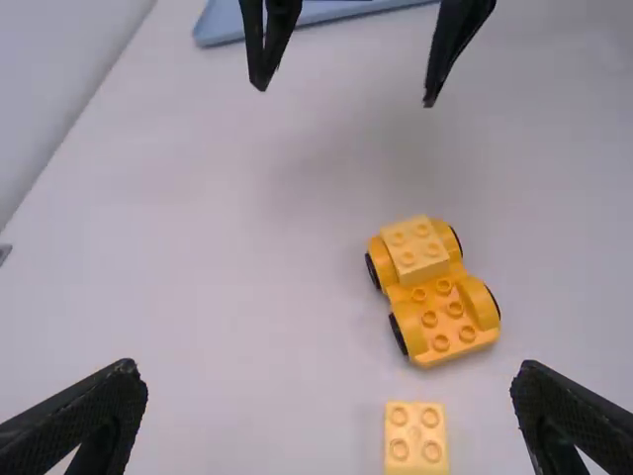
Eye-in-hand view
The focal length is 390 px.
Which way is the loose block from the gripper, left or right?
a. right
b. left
a.
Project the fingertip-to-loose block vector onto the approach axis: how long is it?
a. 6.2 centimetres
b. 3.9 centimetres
a.
